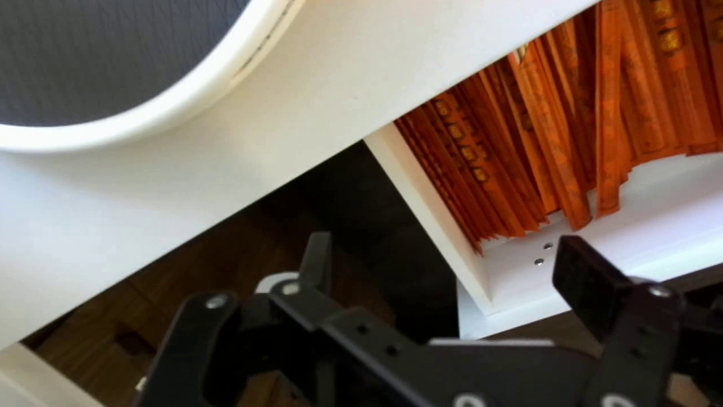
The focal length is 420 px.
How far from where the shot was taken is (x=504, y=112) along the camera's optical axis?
0.371 m

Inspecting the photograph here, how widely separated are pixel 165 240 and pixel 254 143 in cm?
11.8

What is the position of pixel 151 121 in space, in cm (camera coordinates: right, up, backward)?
(-12.0, 4.7, -23.9)

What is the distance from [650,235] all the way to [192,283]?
0.734 m

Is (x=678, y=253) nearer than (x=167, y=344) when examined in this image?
No

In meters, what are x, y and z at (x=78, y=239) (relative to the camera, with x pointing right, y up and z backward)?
(-0.226, -0.029, -0.335)

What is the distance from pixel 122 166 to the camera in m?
0.294

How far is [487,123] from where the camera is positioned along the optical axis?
0.365 meters

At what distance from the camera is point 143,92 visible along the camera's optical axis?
0.789 feet

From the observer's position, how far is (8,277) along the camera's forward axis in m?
0.369

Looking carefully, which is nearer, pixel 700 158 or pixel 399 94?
pixel 399 94

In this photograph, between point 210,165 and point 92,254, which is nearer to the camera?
point 210,165

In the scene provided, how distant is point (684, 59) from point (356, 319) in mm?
388

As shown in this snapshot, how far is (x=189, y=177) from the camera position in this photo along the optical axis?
0.290 m

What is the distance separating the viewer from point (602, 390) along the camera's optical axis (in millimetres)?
72

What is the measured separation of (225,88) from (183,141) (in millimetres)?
67

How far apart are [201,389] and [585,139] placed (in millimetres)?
391

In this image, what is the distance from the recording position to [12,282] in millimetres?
371

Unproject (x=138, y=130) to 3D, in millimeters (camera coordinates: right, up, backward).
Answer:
(-130, 42, -243)

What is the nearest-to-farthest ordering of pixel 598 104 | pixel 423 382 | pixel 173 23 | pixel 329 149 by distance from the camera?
pixel 423 382 < pixel 173 23 < pixel 329 149 < pixel 598 104

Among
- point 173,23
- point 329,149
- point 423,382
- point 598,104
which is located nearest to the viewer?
point 423,382

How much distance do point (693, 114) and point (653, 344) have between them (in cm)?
36.8

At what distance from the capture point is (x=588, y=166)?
39.2 centimetres
